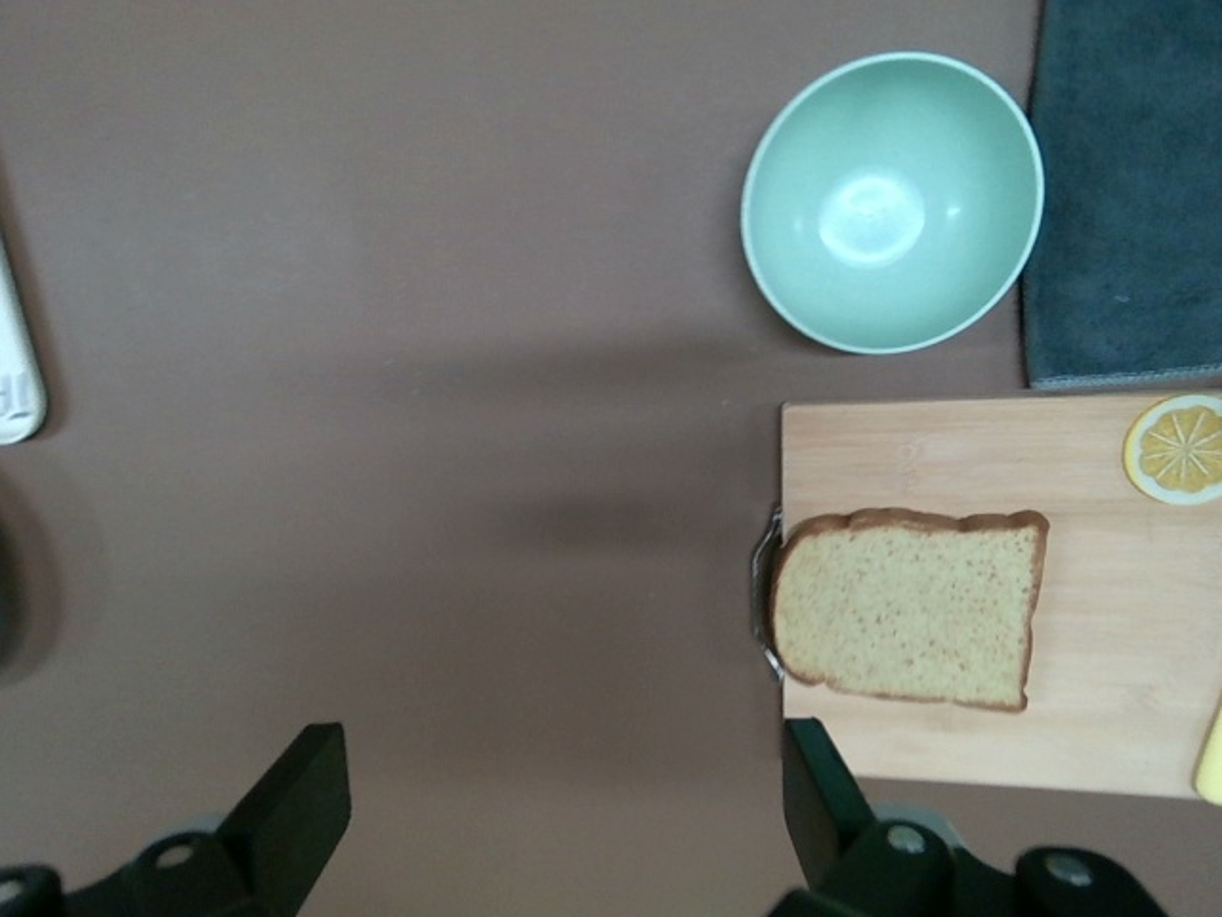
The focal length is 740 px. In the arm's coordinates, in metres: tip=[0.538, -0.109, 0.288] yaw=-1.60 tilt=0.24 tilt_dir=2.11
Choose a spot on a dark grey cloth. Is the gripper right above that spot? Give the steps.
Dark grey cloth: pixel (1121, 277)
Going straight down, the gripper lands at: (692, 443)
Gap right in the image ~ 0.218 m
Gap up in the image ~ 0.094 m
Image right, in the arm's axes = (cos(yaw), sin(yaw)) = (cos(-1.60), sin(-1.60)) = (-0.029, -1.000)
Image up, in the arm's axes = (-sin(yaw), cos(yaw)) = (1.000, -0.029)
Move = gap right * image right + gap up * image up = 0.218 * (-0.029, -1.000) + 0.094 * (1.000, -0.029) = (0.088, -0.221) m
Target = tip + move = (0.538, -0.109) + (0.088, -0.221) = (0.626, -0.330) m
Distance to move = sqrt(0.088**2 + (-0.221)**2) = 0.238 m
Lined up (within 0.02 m)? 0.238 >= 0.02, so no
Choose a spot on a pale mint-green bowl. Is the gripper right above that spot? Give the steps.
Pale mint-green bowl: pixel (892, 195)
Going straight down, the gripper lands at: (692, 443)
Gap right in the image ~ 0.102 m
Gap up in the image ~ 0.136 m
Image right, in the arm's axes = (cos(yaw), sin(yaw)) = (cos(-1.60), sin(-1.60)) = (-0.029, -1.000)
Image up, in the arm's axes = (-sin(yaw), cos(yaw)) = (1.000, -0.029)
Move = gap right * image right + gap up * image up = 0.102 * (-0.029, -1.000) + 0.136 * (1.000, -0.029) = (0.133, -0.106) m
Target = tip + move = (0.538, -0.109) + (0.133, -0.106) = (0.671, -0.215) m
Distance to move = sqrt(0.133**2 + (-0.106)**2) = 0.170 m
Lined up (within 0.02 m)? 0.170 >= 0.02, so no
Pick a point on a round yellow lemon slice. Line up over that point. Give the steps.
Round yellow lemon slice: pixel (1173, 444)
Going straight down, the gripper lands at: (692, 443)
Gap right in the image ~ 0.250 m
Gap up in the image ~ 0.010 m
Image right, in the arm's axes = (cos(yaw), sin(yaw)) = (cos(-1.60), sin(-1.60)) = (-0.029, -1.000)
Image up, in the arm's axes = (-sin(yaw), cos(yaw)) = (1.000, -0.029)
Move = gap right * image right + gap up * image up = 0.250 * (-0.029, -1.000) + 0.010 * (1.000, -0.029) = (0.003, -0.250) m
Target = tip + move = (0.538, -0.109) + (0.003, -0.250) = (0.541, -0.359) m
Distance to move = sqrt(0.003**2 + (-0.250)**2) = 0.250 m
Lined up before moving (within 0.02 m)? 0.250 >= 0.02, so no
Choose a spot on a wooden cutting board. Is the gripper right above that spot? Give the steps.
Wooden cutting board: pixel (1127, 660)
Going straight down, the gripper lands at: (692, 443)
Gap right in the image ~ 0.248 m
Gap up in the image ~ -0.116 m
Image right, in the arm's axes = (cos(yaw), sin(yaw)) = (cos(-1.60), sin(-1.60)) = (-0.029, -1.000)
Image up, in the arm's axes = (-sin(yaw), cos(yaw)) = (1.000, -0.029)
Move = gap right * image right + gap up * image up = 0.248 * (-0.029, -1.000) + (-0.116) * (1.000, -0.029) = (-0.123, -0.245) m
Target = tip + move = (0.538, -0.109) + (-0.123, -0.245) = (0.415, -0.354) m
Distance to move = sqrt((-0.123)**2 + (-0.245)**2) = 0.274 m
Lined up (within 0.02 m)? 0.274 >= 0.02, so no
